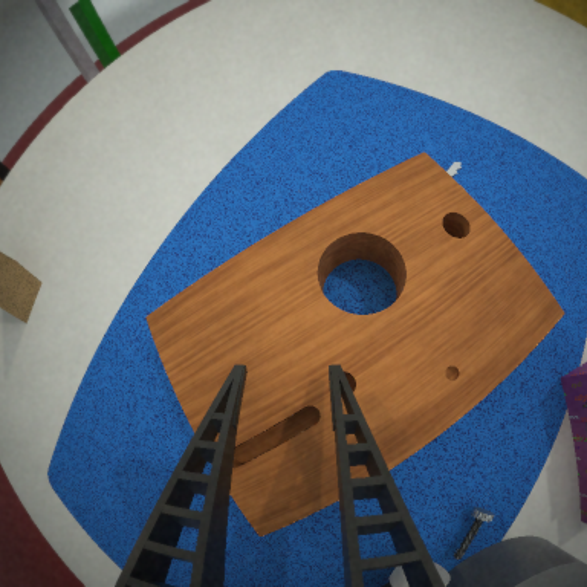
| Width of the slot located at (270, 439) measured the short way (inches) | 0.4 |
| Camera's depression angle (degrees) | 68 |
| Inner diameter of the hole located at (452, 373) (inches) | 0.3 |
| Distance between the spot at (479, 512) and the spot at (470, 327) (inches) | 4.3 |
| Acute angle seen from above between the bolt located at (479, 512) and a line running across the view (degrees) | 62 |
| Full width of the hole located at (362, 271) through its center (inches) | 1.8 |
